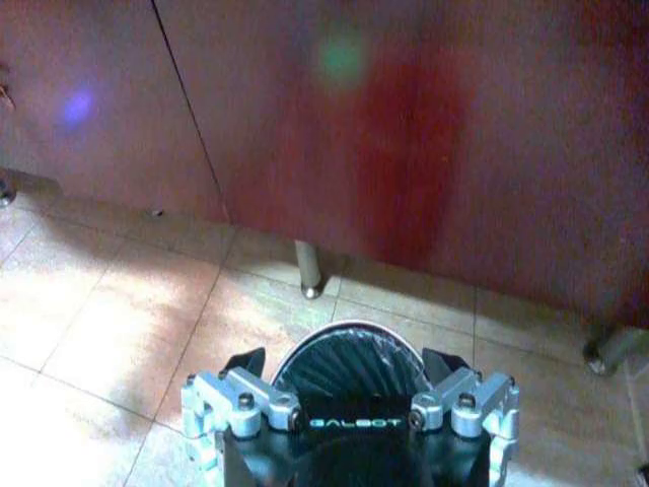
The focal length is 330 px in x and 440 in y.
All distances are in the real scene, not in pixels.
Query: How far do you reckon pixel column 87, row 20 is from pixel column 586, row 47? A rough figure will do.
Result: roughly 23 in
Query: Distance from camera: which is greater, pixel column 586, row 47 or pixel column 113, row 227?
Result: Looks like pixel column 113, row 227.
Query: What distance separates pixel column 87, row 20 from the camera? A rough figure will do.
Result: Roughly 18 in from the viewpoint.
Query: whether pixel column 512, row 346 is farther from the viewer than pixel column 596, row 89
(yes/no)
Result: yes
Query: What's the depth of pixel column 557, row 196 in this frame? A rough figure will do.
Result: That's 15 in.
